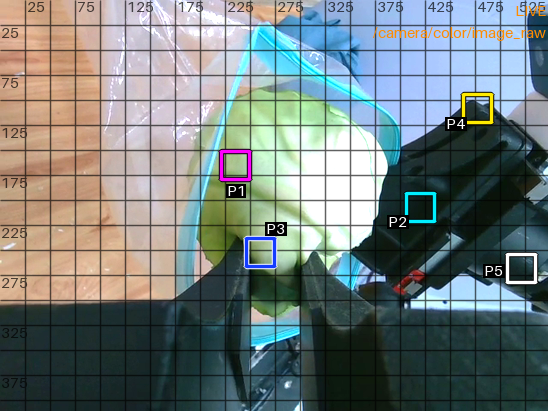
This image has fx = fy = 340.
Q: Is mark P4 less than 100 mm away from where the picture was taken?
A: no
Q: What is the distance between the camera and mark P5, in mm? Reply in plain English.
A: Depth: 173 mm.
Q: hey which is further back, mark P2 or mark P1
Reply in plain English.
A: Mark P2 is further away.
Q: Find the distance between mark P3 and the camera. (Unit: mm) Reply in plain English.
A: 119 mm or so.
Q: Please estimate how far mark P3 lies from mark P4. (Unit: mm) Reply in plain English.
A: Best guess: 137 mm.
